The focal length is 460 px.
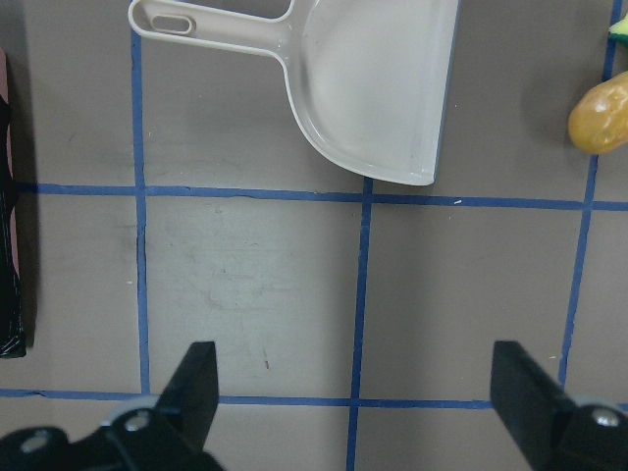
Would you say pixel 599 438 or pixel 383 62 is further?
pixel 383 62

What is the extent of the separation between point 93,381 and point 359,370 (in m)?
0.298

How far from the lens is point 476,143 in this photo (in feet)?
1.571

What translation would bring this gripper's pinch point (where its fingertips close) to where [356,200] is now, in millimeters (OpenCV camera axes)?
(25, -74, 326)

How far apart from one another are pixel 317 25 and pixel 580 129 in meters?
0.277

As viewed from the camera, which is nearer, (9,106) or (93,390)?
(9,106)

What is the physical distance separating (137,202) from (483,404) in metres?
0.447

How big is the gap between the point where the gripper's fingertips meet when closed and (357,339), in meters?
0.363

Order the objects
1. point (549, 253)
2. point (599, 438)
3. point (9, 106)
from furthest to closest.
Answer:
point (549, 253)
point (9, 106)
point (599, 438)

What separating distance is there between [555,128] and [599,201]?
3.73 inches

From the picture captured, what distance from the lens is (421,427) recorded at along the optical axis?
0.535 meters

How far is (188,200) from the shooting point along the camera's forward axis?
48.0 centimetres

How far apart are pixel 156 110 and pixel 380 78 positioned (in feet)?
0.747

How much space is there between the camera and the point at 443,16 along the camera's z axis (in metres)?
0.452

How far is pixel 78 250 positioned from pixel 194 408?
17.02 inches

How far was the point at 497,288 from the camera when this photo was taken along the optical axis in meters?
0.507

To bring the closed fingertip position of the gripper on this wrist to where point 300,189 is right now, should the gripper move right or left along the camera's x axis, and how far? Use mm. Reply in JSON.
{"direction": "left", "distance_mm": 34}

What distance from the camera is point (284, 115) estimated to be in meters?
0.468

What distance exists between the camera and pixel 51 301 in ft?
1.621

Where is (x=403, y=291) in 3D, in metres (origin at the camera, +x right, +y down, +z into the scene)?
(0.090, 0.063, 0.505)

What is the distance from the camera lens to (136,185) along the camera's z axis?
47.5 centimetres

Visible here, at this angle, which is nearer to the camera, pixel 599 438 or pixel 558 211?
pixel 599 438

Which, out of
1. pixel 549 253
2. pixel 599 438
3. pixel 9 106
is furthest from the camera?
pixel 549 253

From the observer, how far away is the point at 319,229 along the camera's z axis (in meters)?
0.489

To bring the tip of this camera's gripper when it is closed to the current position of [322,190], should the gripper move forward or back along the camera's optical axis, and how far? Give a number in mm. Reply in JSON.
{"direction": "forward", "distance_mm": 323}

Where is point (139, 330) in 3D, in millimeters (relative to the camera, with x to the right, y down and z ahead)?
(-200, 105, 503)

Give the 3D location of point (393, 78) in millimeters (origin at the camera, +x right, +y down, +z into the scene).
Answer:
(72, -156, 462)
